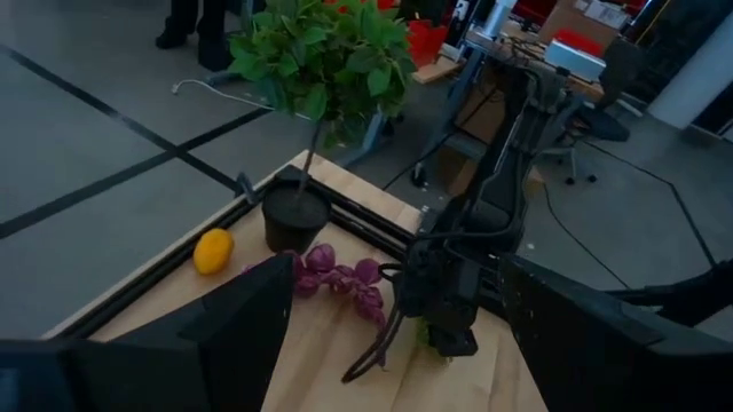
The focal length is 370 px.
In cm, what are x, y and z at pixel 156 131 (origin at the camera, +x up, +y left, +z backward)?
(45.9, 124.1, -215.1)

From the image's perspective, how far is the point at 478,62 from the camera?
209.5 cm

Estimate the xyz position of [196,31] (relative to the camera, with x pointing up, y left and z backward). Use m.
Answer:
(1.472, 1.423, -3.036)

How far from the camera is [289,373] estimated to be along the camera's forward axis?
51.4 cm

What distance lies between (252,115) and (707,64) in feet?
18.233

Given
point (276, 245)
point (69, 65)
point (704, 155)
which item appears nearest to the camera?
point (276, 245)

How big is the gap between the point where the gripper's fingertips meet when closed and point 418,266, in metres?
0.418

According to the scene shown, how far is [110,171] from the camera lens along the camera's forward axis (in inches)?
71.25

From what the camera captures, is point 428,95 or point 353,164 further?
point 428,95

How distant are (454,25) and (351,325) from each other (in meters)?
2.047

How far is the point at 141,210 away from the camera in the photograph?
168.7cm

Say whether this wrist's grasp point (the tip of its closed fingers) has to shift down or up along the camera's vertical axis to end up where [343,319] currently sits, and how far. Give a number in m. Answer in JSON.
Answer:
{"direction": "down", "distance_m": 0.162}

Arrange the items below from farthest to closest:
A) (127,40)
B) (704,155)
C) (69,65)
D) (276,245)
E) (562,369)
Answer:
(704,155)
(127,40)
(69,65)
(276,245)
(562,369)

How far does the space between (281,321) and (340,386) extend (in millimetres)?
487

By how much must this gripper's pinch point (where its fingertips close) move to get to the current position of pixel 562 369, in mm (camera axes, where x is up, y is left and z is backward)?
(-16, -32, 30)

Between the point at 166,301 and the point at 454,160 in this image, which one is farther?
the point at 454,160

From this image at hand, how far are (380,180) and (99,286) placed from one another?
1.641m

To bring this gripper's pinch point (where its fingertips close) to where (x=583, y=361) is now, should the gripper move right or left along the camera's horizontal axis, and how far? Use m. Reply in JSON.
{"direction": "right", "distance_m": 0.033}

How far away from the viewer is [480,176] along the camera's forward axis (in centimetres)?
48.2

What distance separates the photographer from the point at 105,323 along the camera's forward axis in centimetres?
48.6

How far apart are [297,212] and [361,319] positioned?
210 mm

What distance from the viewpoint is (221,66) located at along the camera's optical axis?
2.871 m

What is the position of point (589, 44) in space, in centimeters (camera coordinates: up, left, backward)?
(102.4, -136.4, -226.8)

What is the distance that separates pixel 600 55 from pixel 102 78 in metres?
3.161

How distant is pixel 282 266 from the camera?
9.4 cm

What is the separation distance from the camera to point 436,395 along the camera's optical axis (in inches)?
22.13

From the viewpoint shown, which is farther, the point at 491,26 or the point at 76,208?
the point at 491,26
